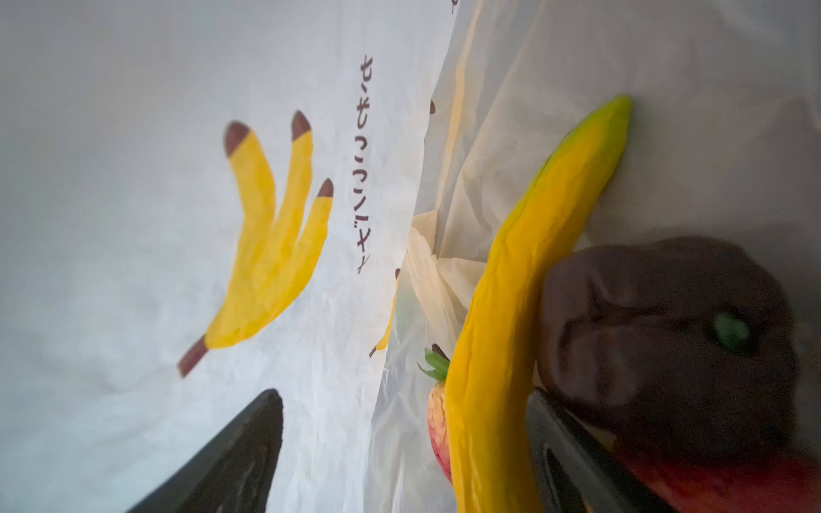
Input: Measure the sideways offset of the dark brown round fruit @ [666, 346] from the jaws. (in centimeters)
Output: right 6.2
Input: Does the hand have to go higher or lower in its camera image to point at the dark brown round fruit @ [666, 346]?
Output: up
